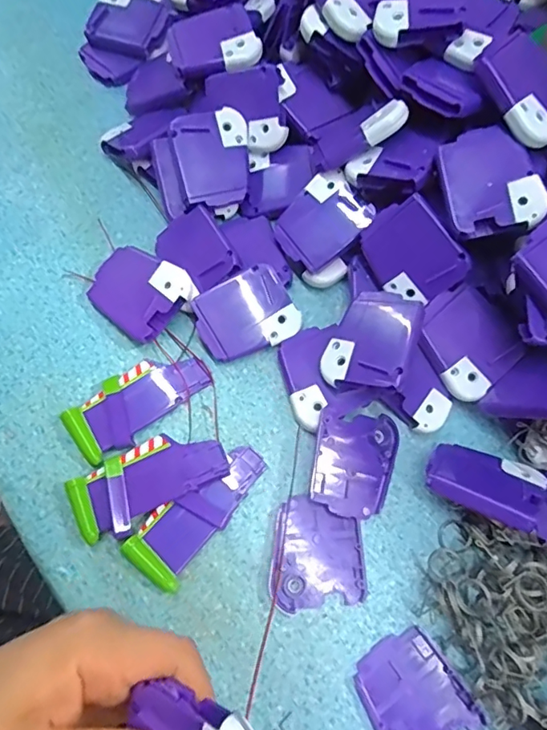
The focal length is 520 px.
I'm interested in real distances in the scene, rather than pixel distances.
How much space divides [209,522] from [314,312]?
0.151m

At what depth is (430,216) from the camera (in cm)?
30.6

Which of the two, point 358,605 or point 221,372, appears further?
point 221,372

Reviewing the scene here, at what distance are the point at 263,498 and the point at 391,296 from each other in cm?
14.4

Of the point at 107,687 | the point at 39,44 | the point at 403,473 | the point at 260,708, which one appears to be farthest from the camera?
the point at 39,44

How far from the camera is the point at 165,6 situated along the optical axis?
411 mm

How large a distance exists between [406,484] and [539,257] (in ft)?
0.481

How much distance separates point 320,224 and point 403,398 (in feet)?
0.409

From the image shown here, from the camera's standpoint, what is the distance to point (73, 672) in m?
0.187

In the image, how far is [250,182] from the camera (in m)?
0.374

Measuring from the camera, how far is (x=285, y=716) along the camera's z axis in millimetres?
272

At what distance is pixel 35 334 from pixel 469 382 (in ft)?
0.911

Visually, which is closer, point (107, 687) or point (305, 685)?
point (107, 687)

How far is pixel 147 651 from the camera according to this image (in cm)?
19.4

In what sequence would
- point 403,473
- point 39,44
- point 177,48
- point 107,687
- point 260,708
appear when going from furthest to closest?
point 39,44 → point 177,48 → point 403,473 → point 260,708 → point 107,687

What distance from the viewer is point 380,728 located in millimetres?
269

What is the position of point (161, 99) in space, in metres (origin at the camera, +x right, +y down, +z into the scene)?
(-0.082, -0.196, 0.383)

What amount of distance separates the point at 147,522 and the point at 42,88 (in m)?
0.348

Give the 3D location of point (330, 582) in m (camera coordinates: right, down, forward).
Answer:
(0.032, 0.122, 0.292)

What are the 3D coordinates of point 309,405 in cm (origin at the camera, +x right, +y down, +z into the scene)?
(2.2, 2.5, 31.8)

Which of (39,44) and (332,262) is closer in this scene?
(332,262)

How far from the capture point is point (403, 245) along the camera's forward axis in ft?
1.035

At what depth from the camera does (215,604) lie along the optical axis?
0.290m
